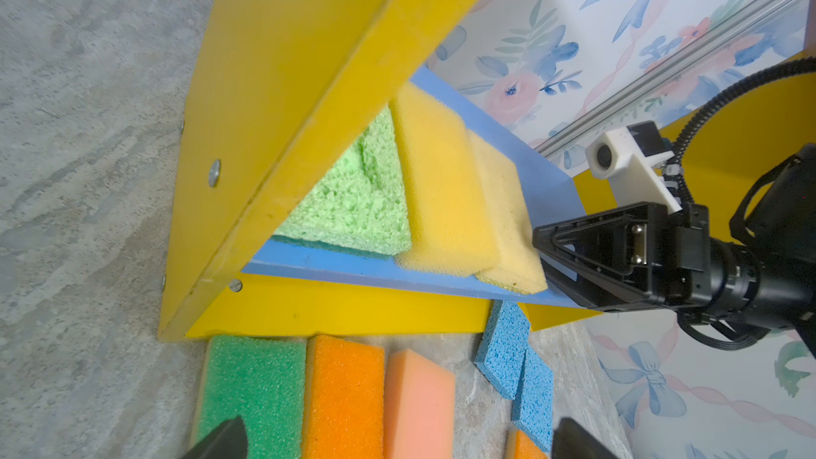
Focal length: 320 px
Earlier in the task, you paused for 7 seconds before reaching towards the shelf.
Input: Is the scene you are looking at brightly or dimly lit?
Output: Brightly lit
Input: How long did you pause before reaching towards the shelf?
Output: 7 seconds
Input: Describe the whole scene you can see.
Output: A yellow and blue shelf unit stands on a grey mottled surface, with several sponges on its shelf and more lying in front of it. A black robotic gripper with a small white-housed camera reaches in from the right. The wall behind has a floral pattern with ribbons and bows.
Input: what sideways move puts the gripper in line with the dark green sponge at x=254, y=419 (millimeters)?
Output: left 94 mm
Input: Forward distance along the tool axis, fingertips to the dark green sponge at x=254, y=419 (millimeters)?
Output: 84 mm
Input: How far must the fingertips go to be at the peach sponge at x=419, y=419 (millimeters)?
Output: 220 mm
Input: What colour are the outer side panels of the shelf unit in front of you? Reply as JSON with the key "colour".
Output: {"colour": "yellow"}
